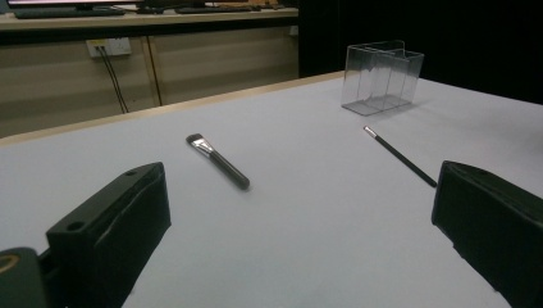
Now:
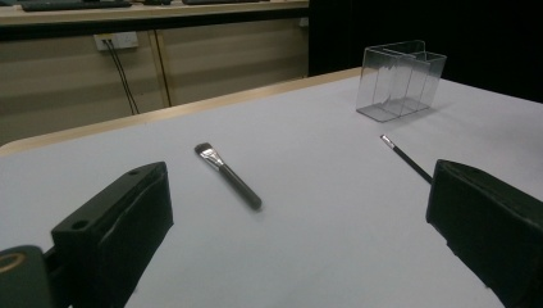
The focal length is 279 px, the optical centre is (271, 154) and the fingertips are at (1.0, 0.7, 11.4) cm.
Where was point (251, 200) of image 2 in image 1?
[240, 181]
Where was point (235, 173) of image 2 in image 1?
[224, 159]
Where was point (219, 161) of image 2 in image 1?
[210, 148]
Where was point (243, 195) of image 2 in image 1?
[232, 177]
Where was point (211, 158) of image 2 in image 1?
[202, 146]
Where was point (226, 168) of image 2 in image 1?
[216, 155]
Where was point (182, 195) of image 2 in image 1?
[173, 179]
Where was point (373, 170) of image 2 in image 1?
[357, 156]
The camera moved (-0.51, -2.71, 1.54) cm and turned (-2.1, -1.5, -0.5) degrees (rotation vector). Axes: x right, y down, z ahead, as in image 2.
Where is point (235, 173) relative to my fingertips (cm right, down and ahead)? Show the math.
In image 1: (224, 159)
Lens distortion: small
Corrected for the turn = (224, 159) rotated by (2.1, 1.5, 0.5) degrees = (231, 148)
Shift in y = 148 - 173 = -25 px
Pixels from centre = 148 - 154 = -6 px
Depth = (focal length · move down - pixels from centre · move ahead) / shift = (279 · (-2.71) - (-6) · 1.54) / (-25) = (-756.09 - (-9.24)) / (-25) = -746.85 / (-25) = 29.9 cm
Right of the camera ≈ -4.0 cm
Down from the camera ≈ 2.1 cm
Offset = (right, down, depth) - fingertips = (-4.0, 2.1, 29.9) - (1.0, 0.7, 11.4) = (-5.0, 1.4, 18.5) cm
Would the fingertips close on that exact spot? no
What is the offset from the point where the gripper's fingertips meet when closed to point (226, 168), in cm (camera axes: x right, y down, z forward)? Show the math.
In image 1: (216, 155)
Lens distortion: small
Corrected for the turn = (216, 155) rotated by (2.1, 1.5, 0.5) degrees = (224, 144)
Shift in y = 144 - 168 = -24 px
Pixels from centre = 144 - 154 = -10 px
Depth = (focal length · move down - pixels from centre · move ahead) / shift = (279 · (-2.71) - (-10) · 1.54) / (-24) = (-756.09 - (-15.4)) / (-24) = -740.69 / (-24) = 30.9 cm
Right of the camera = (x - centre x) · depth / focal length = (226 - 271) · 30.9 / 279 = -5.0 cm
Down from the camera = (y - centre y) · depth / focal length = (168 - 154) · 30.9 / 279 = 1.6 cm
Offset = (right, down, depth) - fingertips = (-5.0, 1.6, 30.9) - (1.0, 0.7, 11.4) = (-6.0, 0.9, 19.5) cm
Would the fingertips close on that exact spot? no
